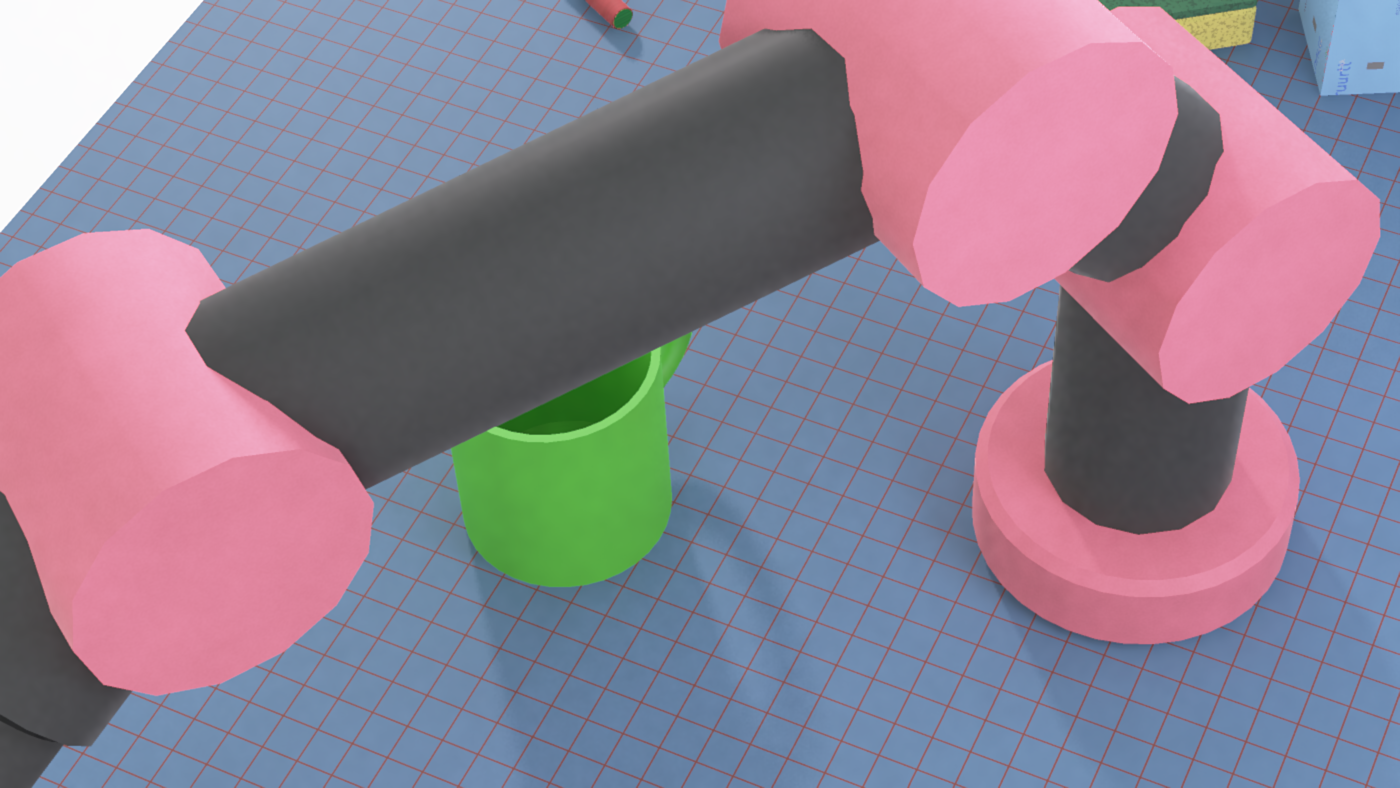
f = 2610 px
What is the true 3D distance from the surface at (1072,429) to the surface at (1185,278)? Measure in m.
Answer:
About 0.118 metres
I want the one farther from the camera, the surface at (369,78) or the surface at (536,530).
Answer:
The surface at (369,78)
Depth of the surface at (243,351) from the viewer? Measure in m.
Answer:
About 0.657 metres
I'd like to know which is nearer the camera: the surface at (1185,278) or the surface at (509,740).
Answer:
The surface at (1185,278)
Compute the depth of the surface at (1072,429) in camera coordinates. Measure in m.
Answer:
About 0.850 metres
Judge whether the surface at (674,784) lies more than 2 metres away from the camera.
Answer:
Nope
